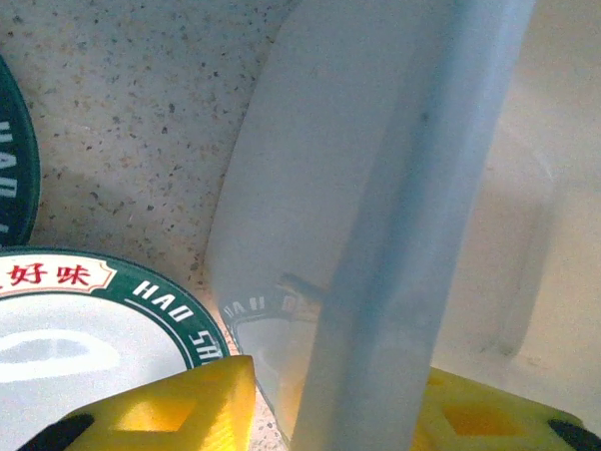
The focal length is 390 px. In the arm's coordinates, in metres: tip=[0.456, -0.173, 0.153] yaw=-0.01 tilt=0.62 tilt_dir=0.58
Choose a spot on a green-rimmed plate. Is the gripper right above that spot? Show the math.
Green-rimmed plate: at (17, 167)
Where the gripper would land: (192, 267)
Gap right in the image ≈ -0.071 m
Gap up in the image ≈ 0.052 m
Image right, in the arm's axes = (cos(yaw), sin(yaw)) = (cos(-0.01), sin(-0.01)) = (1.000, -0.010)
Image up, in the arm's axes = (-sin(yaw), cos(yaw)) = (0.010, 1.000)
Move = gap right × image right + gap up × image up = -0.071 × (1.000, -0.010) + 0.052 × (0.010, 1.000) = (-0.070, 0.053) m
New position = tip + move = (0.456, -0.173) + (-0.070, 0.053) = (0.386, -0.120) m
Distance to move = √((-0.070)² + 0.053²) = 0.088 m
Lined up (within 0.02 m)? 0.088 ≥ 0.02, so no
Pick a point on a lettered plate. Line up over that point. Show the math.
Lettered plate: at (92, 326)
Where the gripper would land: (192, 267)
Gap right in the image ≈ -0.050 m
Gap up in the image ≈ -0.023 m
Image right, in the arm's axes = (cos(yaw), sin(yaw)) = (cos(-0.01), sin(-0.01)) = (1.000, -0.010)
Image up, in the arm's axes = (-sin(yaw), cos(yaw)) = (0.010, 1.000)
Move = gap right × image right + gap up × image up = -0.050 × (1.000, -0.010) + (-0.023) × (0.010, 1.000) = (-0.050, -0.022) m
New position = tip + move = (0.456, -0.173) + (-0.050, -0.022) = (0.406, -0.195) m
Distance to move = √((-0.050)² + (-0.022)²) = 0.055 m
Lined up to begin with (within 0.02 m)? 0.055 ≥ 0.02, so no
